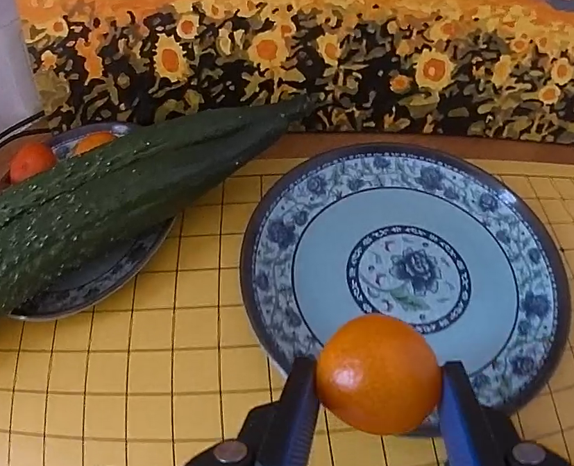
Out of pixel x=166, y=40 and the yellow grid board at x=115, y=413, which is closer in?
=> yellow grid board at x=115, y=413
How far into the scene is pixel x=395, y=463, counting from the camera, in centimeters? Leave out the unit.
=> 16.3
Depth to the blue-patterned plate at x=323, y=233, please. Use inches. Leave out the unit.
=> 9.2
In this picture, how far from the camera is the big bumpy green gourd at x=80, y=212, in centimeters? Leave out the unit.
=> 18.5
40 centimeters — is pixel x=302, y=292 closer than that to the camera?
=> Yes.
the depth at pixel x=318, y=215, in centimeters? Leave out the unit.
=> 23.9
